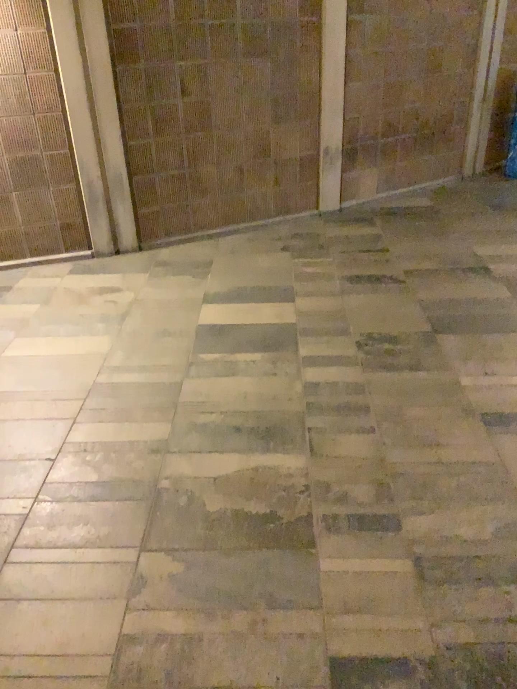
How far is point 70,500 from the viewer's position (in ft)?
7.09

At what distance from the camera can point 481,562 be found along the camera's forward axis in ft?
6.06

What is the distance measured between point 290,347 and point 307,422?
676 millimetres

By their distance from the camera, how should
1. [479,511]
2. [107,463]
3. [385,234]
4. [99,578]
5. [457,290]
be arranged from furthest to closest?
[385,234], [457,290], [107,463], [479,511], [99,578]

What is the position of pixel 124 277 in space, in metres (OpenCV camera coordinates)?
(-0.96, -0.43, 4.10)

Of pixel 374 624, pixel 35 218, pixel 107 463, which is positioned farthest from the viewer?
pixel 35 218

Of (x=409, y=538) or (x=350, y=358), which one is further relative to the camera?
(x=350, y=358)

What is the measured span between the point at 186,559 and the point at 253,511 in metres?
0.31

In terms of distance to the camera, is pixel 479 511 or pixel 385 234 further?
pixel 385 234

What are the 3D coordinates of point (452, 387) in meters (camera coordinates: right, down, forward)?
(0.93, 0.24, 2.71)

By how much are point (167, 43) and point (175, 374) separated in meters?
2.55

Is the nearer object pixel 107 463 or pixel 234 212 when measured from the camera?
pixel 107 463

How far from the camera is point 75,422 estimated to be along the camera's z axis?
2.60 m

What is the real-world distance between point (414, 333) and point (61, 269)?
8.62 feet

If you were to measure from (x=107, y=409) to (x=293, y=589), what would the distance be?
1291mm

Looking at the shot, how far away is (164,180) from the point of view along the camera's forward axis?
14.7 feet

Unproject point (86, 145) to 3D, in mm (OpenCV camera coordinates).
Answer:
(-1230, -1378, 4098)

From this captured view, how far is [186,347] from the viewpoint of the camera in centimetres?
317

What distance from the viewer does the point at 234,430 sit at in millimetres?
2498

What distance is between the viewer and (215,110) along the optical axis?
4.42 metres

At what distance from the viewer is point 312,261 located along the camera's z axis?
423 centimetres

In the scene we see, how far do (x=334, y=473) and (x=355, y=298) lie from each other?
5.33 ft

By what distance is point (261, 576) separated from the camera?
6.01 feet
